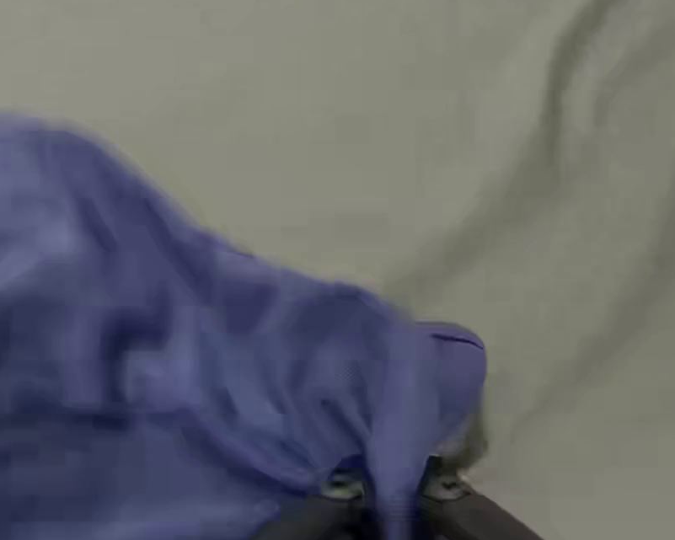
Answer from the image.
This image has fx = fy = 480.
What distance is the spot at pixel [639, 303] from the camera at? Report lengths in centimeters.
Maybe 16 cm.
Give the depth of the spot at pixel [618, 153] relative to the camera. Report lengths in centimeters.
Estimated at 20 cm.
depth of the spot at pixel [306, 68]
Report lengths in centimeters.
About 24 cm from the camera.
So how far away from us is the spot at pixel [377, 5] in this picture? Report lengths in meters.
I'd say 0.28 m.
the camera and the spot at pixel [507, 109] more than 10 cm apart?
yes
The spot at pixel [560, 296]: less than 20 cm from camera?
yes
